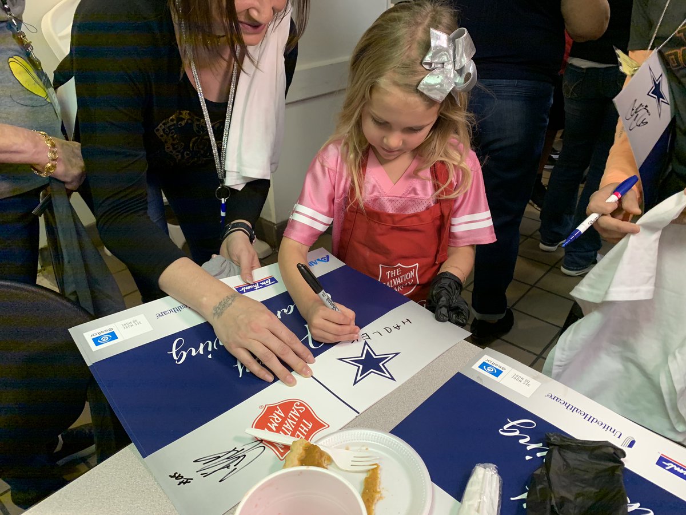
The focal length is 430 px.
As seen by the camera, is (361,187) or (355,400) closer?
(355,400)

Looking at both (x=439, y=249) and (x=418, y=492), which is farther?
(x=439, y=249)

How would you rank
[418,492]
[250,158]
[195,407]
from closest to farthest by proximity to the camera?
[418,492] → [195,407] → [250,158]

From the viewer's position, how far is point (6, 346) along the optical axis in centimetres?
76

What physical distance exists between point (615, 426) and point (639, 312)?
33cm

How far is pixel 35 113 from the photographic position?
940 millimetres

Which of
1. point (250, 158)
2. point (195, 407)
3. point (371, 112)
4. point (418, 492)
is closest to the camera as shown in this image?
point (418, 492)

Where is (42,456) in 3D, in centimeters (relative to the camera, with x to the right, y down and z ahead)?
(-69, 46, 99)

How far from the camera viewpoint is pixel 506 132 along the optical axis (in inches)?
53.3

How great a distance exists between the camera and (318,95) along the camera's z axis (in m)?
2.34

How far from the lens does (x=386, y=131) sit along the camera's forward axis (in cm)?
92

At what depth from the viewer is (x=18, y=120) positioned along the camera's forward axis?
2.99 feet

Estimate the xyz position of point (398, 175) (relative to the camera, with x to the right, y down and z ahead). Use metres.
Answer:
(0.13, -0.20, 1.03)

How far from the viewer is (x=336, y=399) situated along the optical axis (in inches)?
24.7

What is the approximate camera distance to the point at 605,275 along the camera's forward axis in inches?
30.9

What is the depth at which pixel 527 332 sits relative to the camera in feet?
6.22

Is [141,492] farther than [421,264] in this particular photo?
No

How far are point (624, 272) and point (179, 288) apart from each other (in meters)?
0.81

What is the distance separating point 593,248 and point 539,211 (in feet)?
2.35

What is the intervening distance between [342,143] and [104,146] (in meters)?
0.51

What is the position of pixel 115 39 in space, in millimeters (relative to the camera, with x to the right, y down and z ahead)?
(-438, -419, 827)

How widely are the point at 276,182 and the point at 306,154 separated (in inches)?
10.0

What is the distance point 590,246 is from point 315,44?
1.76 metres
